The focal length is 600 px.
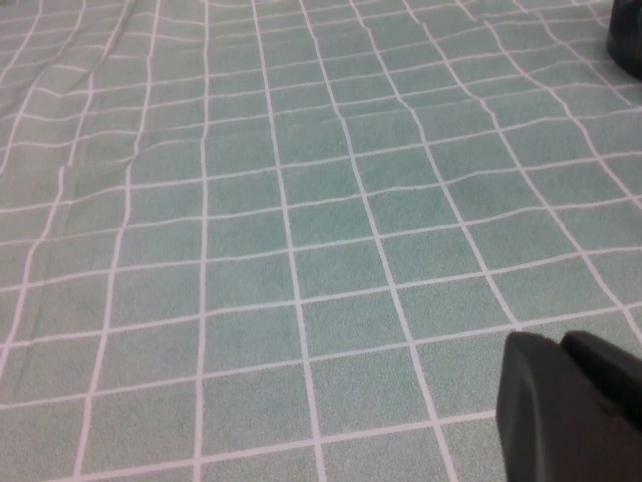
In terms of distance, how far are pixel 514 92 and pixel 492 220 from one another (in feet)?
0.463

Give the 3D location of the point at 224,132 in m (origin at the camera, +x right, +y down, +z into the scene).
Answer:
(-0.064, -0.081, 0.419)

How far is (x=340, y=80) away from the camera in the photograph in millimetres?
464

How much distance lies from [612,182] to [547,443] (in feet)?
1.010

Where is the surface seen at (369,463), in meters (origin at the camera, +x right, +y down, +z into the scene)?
(0.020, 0.081, 0.231)

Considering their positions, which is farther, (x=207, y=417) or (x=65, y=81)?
(x=65, y=81)

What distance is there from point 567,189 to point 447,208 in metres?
0.068

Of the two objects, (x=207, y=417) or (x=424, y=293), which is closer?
(x=207, y=417)

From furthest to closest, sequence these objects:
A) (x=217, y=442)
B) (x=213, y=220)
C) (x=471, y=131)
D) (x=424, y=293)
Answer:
(x=471, y=131) > (x=213, y=220) > (x=424, y=293) > (x=217, y=442)

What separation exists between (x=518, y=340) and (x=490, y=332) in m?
0.171

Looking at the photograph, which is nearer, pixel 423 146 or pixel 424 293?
pixel 424 293

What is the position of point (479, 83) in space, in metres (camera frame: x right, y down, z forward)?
(0.118, -0.119, 0.440)

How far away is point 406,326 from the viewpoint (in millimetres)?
279

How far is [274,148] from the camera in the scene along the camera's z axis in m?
0.401

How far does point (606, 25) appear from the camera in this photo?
494 millimetres

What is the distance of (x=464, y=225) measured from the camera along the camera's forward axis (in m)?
0.328

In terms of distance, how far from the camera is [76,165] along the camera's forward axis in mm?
398

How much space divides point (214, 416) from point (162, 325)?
60mm

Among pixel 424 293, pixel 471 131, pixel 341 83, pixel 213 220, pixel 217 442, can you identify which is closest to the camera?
pixel 217 442

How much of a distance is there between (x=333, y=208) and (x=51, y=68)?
30.1 cm

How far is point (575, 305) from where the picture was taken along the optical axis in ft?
0.916

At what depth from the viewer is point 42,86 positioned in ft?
1.570

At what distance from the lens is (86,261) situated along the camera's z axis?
330 millimetres
